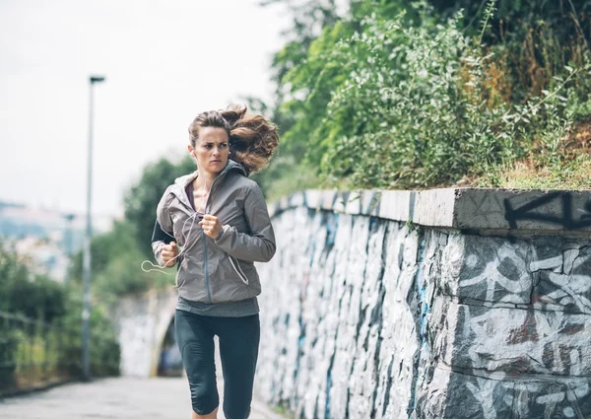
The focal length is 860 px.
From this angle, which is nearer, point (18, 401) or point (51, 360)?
point (18, 401)

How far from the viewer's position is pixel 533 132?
236 inches

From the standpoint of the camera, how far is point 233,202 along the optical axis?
4.42 meters

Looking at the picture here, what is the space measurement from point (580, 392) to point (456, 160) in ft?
6.54

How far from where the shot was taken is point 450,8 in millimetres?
8383

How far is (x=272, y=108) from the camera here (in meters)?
15.7

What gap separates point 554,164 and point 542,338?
1.23 metres

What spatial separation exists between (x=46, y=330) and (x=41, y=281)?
5.81 feet

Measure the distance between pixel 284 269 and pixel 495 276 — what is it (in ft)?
21.8

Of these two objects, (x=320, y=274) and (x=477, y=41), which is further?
(x=320, y=274)

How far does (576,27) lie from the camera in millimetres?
7133

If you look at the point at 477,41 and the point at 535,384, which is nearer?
the point at 535,384

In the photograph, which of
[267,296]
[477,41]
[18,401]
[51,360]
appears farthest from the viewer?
[51,360]

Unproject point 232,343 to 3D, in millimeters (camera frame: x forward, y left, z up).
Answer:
(4375, 319, -683)

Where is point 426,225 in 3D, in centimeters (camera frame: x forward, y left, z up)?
(480, -73, -9)

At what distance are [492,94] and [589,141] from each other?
35.6 inches

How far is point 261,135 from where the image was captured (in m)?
4.76

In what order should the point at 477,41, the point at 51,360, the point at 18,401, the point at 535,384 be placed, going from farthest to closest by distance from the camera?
the point at 51,360 → the point at 18,401 → the point at 477,41 → the point at 535,384

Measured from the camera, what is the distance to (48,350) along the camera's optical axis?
18.2 m

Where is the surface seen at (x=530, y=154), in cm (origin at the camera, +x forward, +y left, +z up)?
(532, -146, 34)

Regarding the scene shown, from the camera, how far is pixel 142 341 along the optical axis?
31.5 metres

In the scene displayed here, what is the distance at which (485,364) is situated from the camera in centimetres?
422

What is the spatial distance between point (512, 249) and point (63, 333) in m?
17.6
